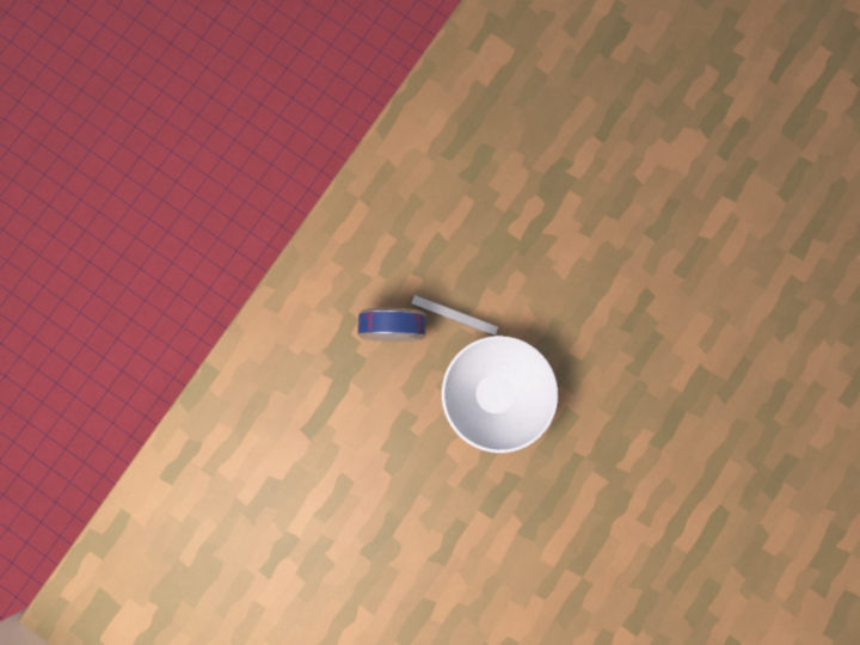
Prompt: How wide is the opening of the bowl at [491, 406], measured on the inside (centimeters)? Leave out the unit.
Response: 13.4

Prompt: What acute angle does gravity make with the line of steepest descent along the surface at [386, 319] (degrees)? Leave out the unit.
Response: 83

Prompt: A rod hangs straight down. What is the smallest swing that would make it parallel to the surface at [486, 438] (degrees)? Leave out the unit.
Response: 32

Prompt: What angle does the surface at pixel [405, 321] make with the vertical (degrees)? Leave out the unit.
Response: 64

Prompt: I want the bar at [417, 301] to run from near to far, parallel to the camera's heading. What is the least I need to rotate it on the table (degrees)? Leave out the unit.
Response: 69

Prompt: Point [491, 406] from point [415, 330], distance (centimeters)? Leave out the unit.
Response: 15.2

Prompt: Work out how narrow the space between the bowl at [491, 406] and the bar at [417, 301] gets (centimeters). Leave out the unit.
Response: 2.6

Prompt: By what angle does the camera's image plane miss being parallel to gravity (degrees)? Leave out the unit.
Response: 84

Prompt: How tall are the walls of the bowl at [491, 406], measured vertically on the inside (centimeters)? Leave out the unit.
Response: 5.9

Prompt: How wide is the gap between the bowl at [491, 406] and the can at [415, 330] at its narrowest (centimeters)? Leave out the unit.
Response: 4.7

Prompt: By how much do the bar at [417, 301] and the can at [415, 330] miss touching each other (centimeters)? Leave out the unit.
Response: 1.1

